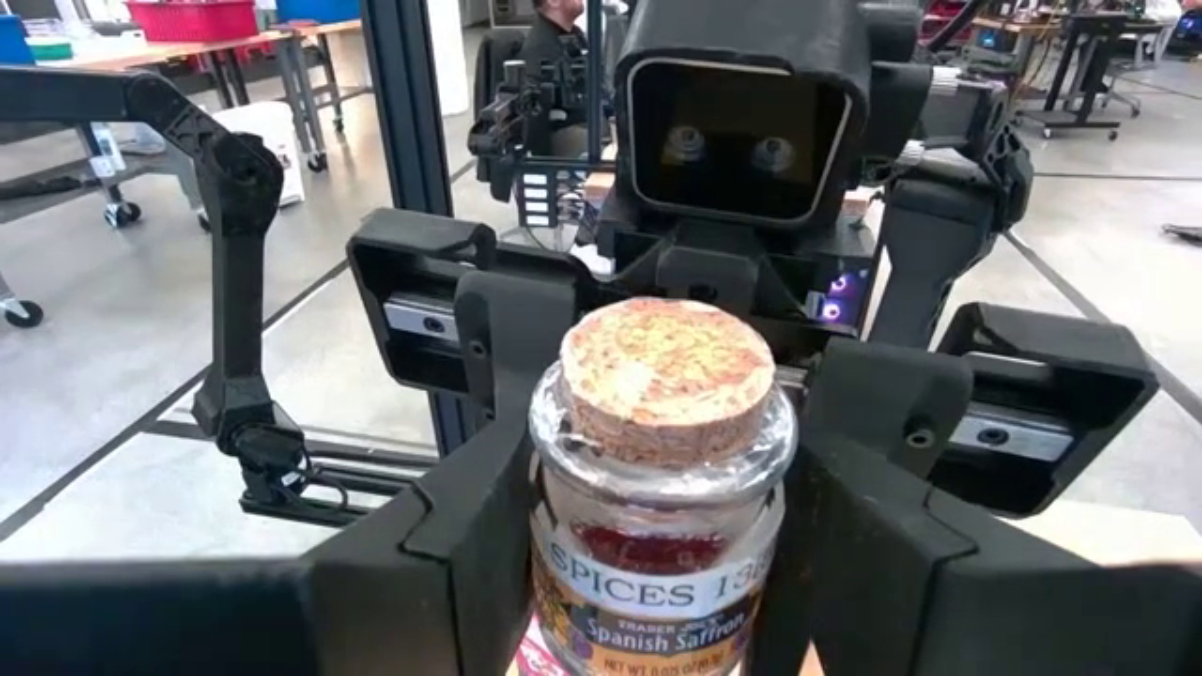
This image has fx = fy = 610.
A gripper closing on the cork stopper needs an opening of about 0.028 meters.
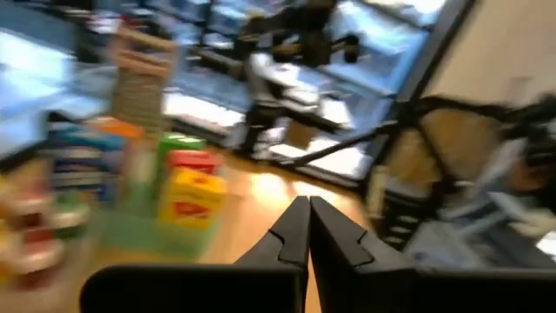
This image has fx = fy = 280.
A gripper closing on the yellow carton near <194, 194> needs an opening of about 0.083 meters.
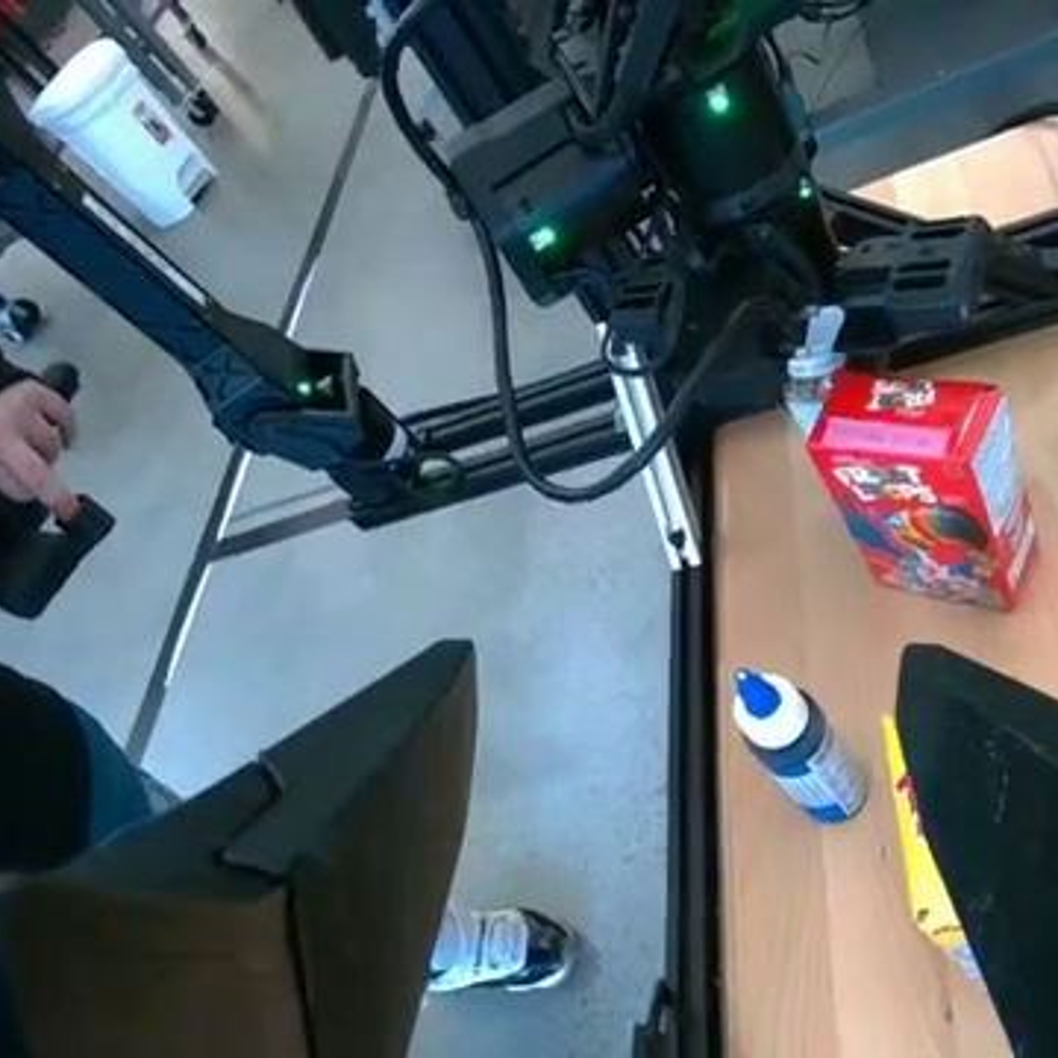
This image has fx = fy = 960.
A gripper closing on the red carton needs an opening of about 0.088 meters.
